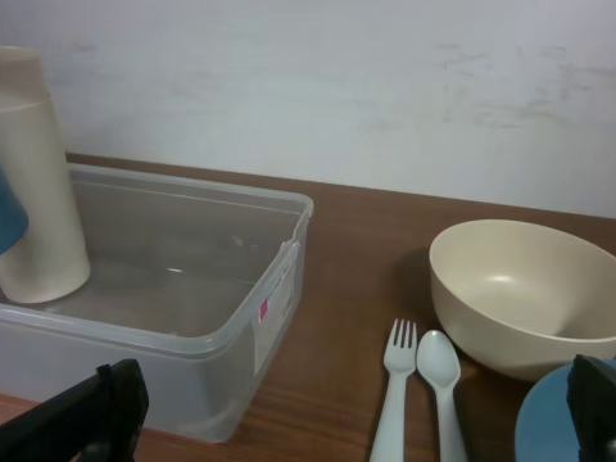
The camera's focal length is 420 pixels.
Query: Does a leftward nudge carry the blue bowl at pixel (x=546, y=434) away from the centre or toward the centre of the image? Return JSON.
Result: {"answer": "toward the centre"}
Query: With col = int(2 * x / width), which index would the container at pixel (x=184, y=306) get, column 1 or column 0? Return JSON.
Result: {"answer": "column 0"}
Query: Relative to the fork at pixel (x=399, y=352), is a rightward gripper move in the camera view a move away from or toward it? Return JSON.
Result: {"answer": "toward"}
Query: If you swept your gaze across the photo from one side edge to the other, which edge, right or left, should you start from to reach the blue bowl at pixel (x=546, y=434) as late as possible? Return JSON.
Result: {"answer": "left"}
